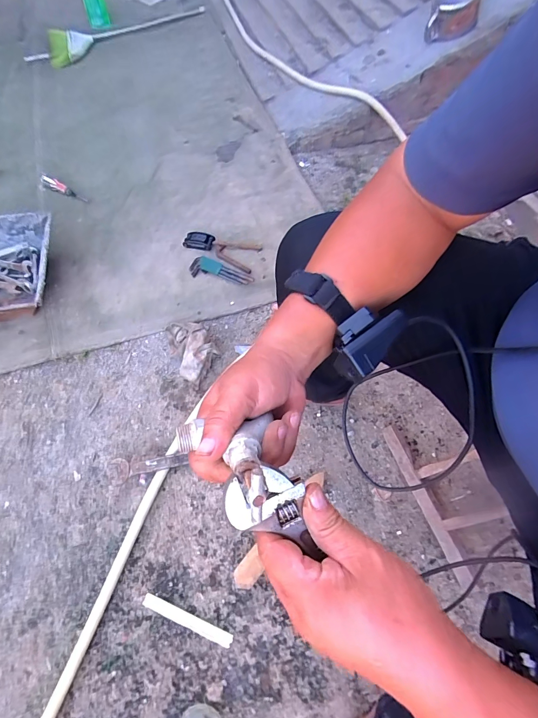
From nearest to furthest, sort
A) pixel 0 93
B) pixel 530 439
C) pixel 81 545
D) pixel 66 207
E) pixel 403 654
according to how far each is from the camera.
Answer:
pixel 403 654 → pixel 530 439 → pixel 81 545 → pixel 66 207 → pixel 0 93

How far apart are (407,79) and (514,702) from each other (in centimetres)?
147.9

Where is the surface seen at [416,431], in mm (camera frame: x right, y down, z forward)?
(331, 168, 796)

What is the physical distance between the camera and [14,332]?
2.606ft

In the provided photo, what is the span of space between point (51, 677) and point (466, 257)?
0.884 metres

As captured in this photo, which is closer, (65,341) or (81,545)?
(81,545)

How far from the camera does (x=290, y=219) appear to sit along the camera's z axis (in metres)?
1.042

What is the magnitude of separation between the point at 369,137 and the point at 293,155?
0.892ft

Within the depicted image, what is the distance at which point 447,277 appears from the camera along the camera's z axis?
410 millimetres

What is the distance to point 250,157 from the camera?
114.3 centimetres

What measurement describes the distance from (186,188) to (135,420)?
73.2 centimetres

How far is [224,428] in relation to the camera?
23.0cm

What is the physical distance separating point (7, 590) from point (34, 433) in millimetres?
295

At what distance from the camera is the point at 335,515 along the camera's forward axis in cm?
23.1

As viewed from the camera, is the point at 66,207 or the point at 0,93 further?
the point at 0,93

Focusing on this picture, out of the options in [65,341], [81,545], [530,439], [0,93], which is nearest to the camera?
[530,439]

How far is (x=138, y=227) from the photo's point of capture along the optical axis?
0.972 meters

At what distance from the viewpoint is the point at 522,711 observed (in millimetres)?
182

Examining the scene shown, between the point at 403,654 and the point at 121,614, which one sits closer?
the point at 403,654

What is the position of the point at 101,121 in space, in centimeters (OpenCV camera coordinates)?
(-55.6, -77.7, 111.5)

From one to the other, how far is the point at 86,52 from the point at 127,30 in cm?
20.1

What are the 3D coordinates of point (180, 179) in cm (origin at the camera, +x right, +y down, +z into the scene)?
(-28.1, -55.6, 106.8)

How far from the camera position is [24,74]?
1.132 metres
